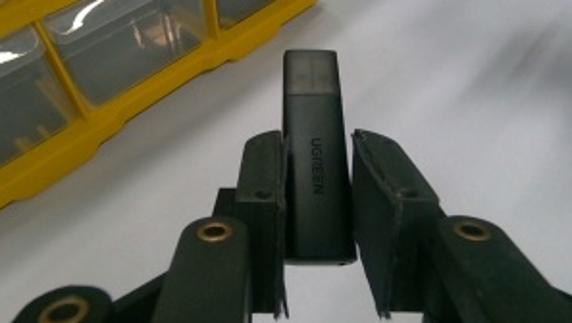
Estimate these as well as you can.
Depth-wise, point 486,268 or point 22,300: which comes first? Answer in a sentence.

Of point 486,268 and point 22,300, the shallower in depth is point 486,268.

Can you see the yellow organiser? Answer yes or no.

yes

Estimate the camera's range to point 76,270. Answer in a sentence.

The camera is separated from point 76,270 by 249mm.

